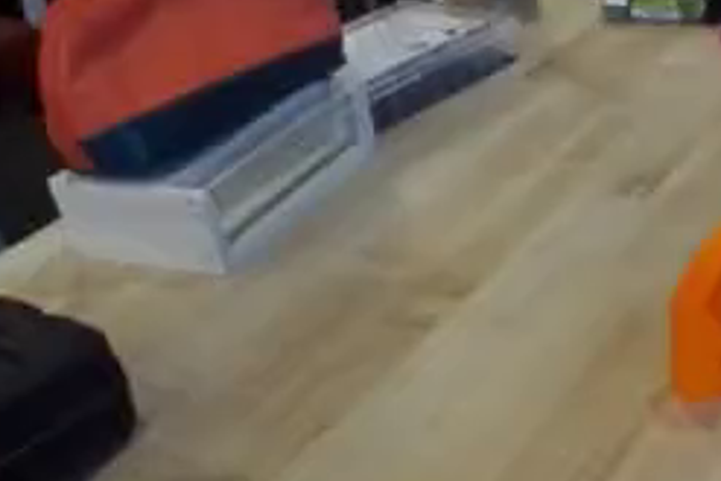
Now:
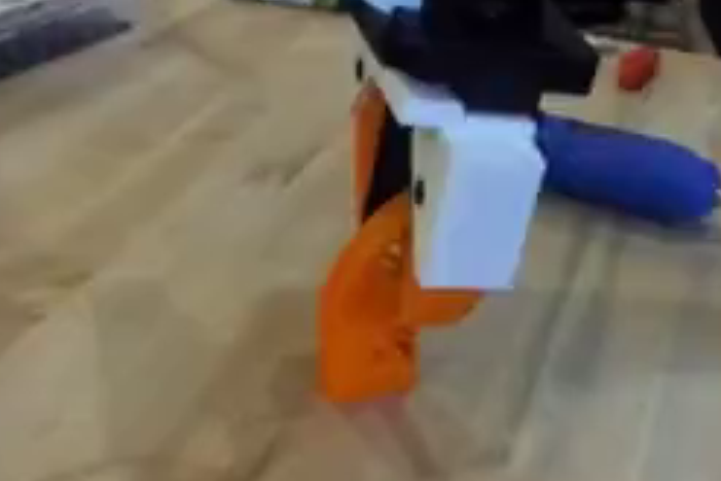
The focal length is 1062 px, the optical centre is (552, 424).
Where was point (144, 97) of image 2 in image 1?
[525, 123]
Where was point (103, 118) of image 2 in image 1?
[490, 144]
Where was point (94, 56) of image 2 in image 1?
[485, 90]
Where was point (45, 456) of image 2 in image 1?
[434, 446]
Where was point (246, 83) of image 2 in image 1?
[616, 101]
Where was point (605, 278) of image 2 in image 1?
out of view
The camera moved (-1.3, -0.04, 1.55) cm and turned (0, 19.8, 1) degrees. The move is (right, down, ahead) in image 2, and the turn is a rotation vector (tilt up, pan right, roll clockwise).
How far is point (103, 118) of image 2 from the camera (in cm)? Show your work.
In image 1: (490, 144)
Lens distortion: small
Without the rotation = (490, 144) rotated by (0, -19.8, -1) degrees = (93, 124)
Disparity in x = 93 - 103 = -10 px
Pixels from centre = 93 - 552 = -459 px
Depth = (focal length * move right - pixels from centre * move ahead) / disparity = (1062 * (-1.3) - (-459) * 1.55) / (-10) = (-1380.6 - (-711.45)) / (-10) = -669.15 / (-10) = 66.9 cm
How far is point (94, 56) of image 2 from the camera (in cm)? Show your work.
In image 1: (485, 90)
Lens distortion: small
Without the rotation = (485, 90) rotated by (0, -19.8, -1) degrees = (86, 65)
Disparity in y = 65 - 56 = 9 px, too small to triangulate
Depth by eye ≈ 74.3 cm
